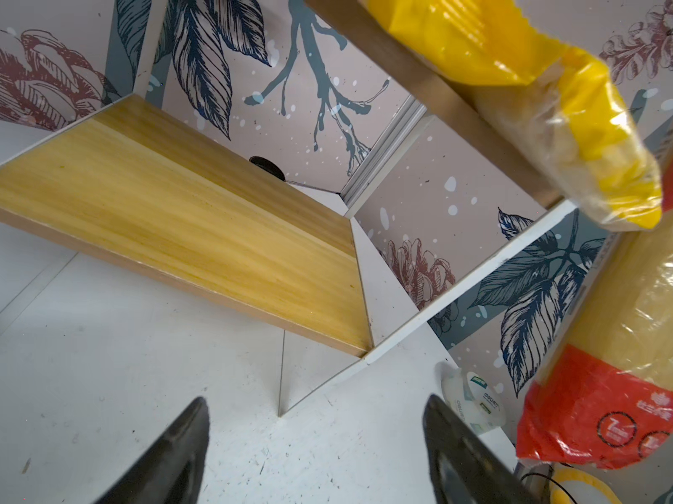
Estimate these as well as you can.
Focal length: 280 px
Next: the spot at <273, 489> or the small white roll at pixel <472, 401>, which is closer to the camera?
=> spot at <273, 489>
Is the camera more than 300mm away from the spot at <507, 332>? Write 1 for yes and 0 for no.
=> 1
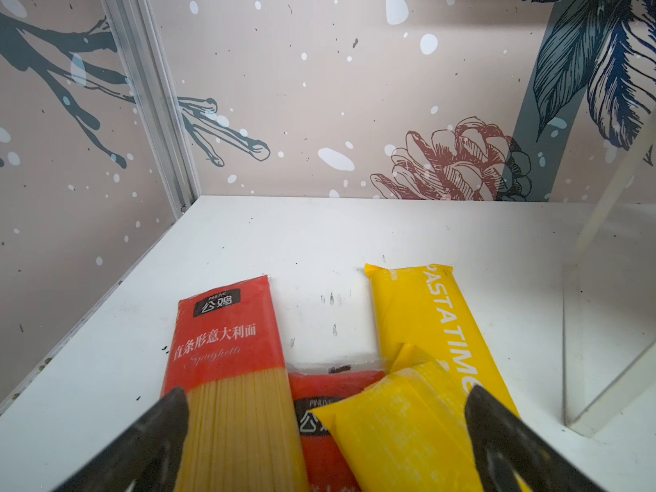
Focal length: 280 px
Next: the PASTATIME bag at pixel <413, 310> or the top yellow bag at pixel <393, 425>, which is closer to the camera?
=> top yellow bag
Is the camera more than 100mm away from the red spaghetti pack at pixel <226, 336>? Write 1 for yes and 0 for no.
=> 1
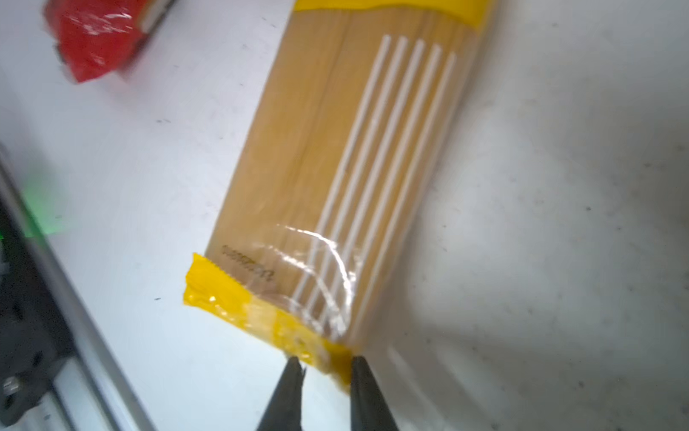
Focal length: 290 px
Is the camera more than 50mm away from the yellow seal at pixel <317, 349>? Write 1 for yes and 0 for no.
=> 1
